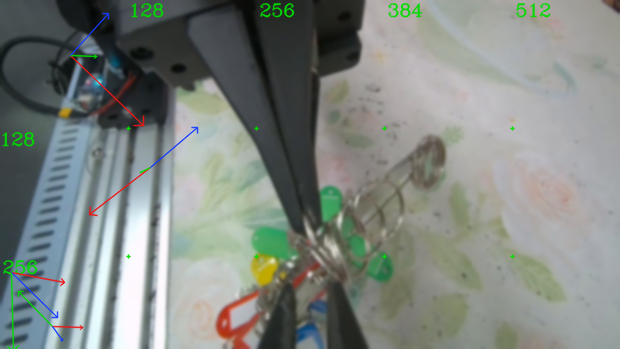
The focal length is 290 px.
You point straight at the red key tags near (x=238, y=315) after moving 56 millimetres to the left and 137 millimetres down.
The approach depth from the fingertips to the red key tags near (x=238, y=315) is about 83 millimetres.
